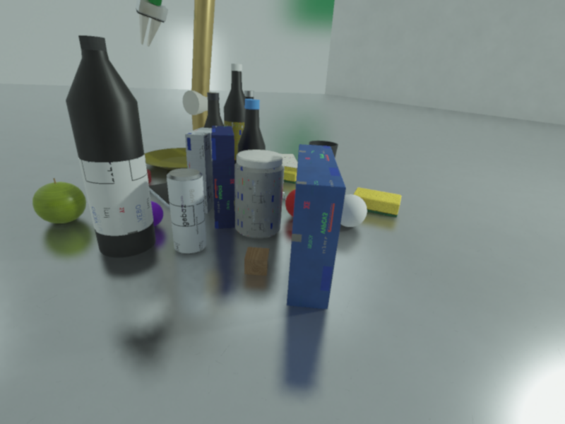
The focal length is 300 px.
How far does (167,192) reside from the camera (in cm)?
72.5

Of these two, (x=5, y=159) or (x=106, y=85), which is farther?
(x=5, y=159)

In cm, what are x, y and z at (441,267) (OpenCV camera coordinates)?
(26.7, 9.3, 50.8)

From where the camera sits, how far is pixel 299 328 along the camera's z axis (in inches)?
14.44

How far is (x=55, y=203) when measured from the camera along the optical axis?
0.533m

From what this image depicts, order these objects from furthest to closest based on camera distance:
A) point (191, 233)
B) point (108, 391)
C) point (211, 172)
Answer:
point (211, 172) → point (191, 233) → point (108, 391)

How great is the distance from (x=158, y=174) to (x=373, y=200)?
600 mm

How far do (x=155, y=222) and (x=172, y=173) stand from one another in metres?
0.147

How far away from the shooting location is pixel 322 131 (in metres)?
1.726

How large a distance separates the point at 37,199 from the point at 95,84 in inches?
10.85

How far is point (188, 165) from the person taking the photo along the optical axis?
2.001 feet

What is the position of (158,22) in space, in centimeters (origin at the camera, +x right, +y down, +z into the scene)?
(-47.4, -72.2, 115.5)

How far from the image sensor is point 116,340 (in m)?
0.337

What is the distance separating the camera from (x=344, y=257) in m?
0.520

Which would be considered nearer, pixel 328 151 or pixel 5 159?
pixel 328 151

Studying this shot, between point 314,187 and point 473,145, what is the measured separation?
1.635 metres

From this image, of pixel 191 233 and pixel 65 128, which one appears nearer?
pixel 191 233

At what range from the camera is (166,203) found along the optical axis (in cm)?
66.9

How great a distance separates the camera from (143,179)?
0.469 m

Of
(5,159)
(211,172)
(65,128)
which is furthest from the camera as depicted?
(65,128)

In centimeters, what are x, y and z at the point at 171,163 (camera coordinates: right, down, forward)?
(-35.5, -15.4, 96.3)

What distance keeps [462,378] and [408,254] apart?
24.9 cm

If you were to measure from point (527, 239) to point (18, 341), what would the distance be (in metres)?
0.851
